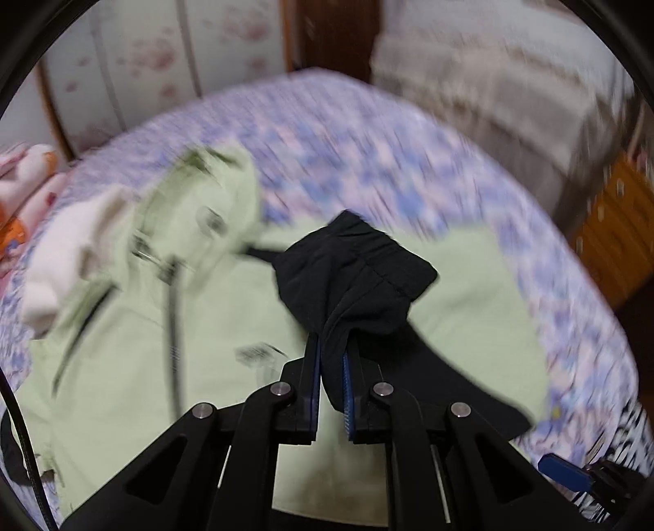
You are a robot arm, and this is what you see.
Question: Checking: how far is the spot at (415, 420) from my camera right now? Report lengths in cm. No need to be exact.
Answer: 6 cm

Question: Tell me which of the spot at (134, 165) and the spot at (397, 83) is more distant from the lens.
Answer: the spot at (397, 83)

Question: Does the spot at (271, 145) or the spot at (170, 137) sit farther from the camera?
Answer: the spot at (170, 137)

